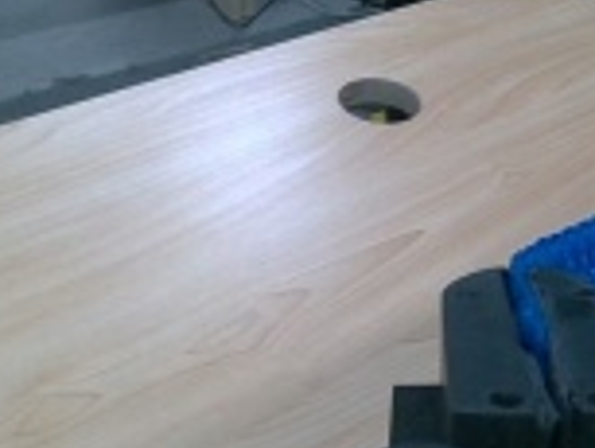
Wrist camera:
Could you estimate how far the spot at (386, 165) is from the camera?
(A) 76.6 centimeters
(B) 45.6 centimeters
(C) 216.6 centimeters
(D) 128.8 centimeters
B
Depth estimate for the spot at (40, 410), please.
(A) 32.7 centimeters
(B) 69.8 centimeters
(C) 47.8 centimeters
A
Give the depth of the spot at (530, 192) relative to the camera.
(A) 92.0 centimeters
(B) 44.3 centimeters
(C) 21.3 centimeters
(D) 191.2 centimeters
B
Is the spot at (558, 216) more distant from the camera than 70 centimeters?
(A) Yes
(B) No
B
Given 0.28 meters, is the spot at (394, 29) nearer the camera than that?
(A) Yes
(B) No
B
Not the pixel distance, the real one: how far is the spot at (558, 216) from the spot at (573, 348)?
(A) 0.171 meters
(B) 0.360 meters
B
